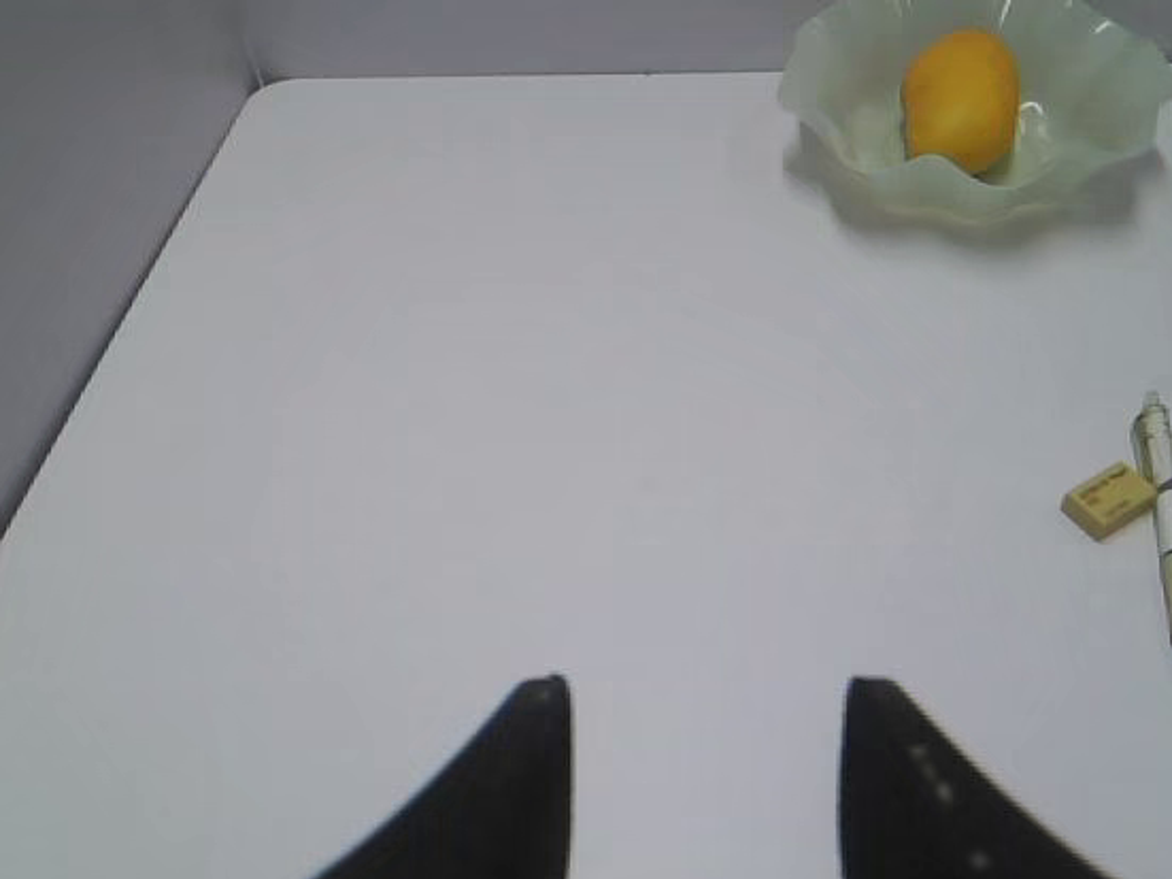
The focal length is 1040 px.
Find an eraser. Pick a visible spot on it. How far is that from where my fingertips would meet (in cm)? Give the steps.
Where the fingertips would meet: pixel (700, 751), depth ≈ 12.0 cm
Eraser: pixel (1117, 494), depth ≈ 42.9 cm
Forward = object depth − fingertip depth = 42.9 − 12.0 = 30.9 cm
Right of the fingertips ≈ 17.6 cm
Down from the fingertips ≈ -2.4 cm
Distance = √(forward² + right² + down²) = √(30.9² + 17.6² + (-2.4)²) = 35.6 cm
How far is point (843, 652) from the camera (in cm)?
39.8
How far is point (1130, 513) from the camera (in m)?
0.427
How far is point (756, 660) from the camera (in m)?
0.396
